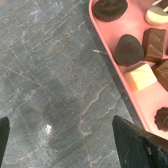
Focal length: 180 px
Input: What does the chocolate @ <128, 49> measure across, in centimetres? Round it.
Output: 3 centimetres
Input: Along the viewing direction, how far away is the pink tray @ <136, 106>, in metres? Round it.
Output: 0.20 metres
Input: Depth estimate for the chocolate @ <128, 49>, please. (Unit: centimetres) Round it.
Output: 20 centimetres
